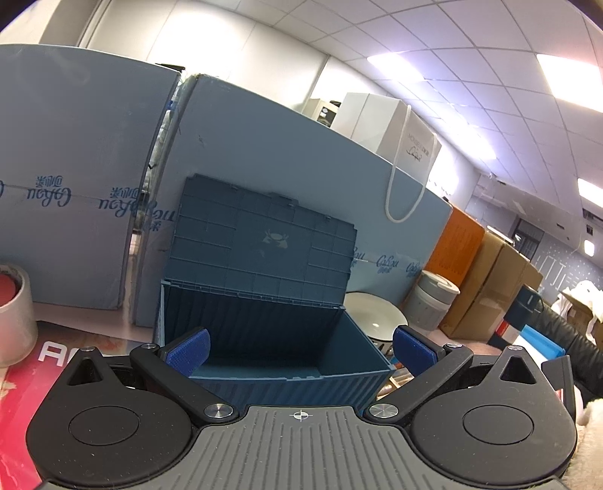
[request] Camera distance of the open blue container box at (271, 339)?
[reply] 309 mm
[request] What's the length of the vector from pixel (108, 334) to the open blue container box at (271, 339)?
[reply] 187 mm
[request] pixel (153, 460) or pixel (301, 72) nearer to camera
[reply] pixel (153, 460)
